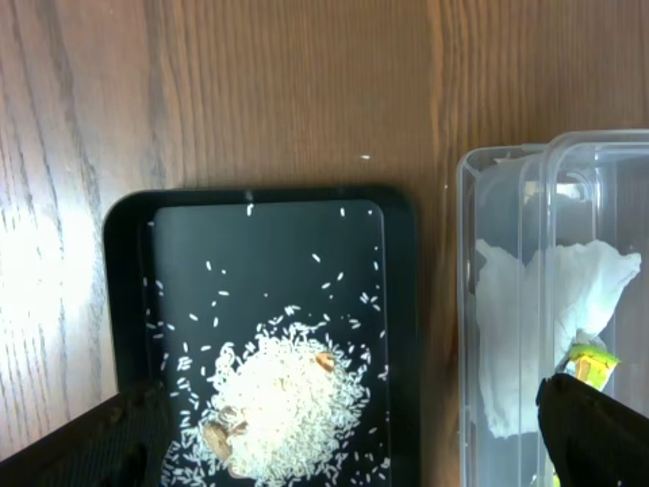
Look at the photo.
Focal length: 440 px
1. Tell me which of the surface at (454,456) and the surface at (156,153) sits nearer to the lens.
surface at (156,153)
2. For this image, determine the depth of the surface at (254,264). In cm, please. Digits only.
30.7
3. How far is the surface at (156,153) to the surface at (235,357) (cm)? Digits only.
14.7
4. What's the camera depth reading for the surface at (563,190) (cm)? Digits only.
33.5
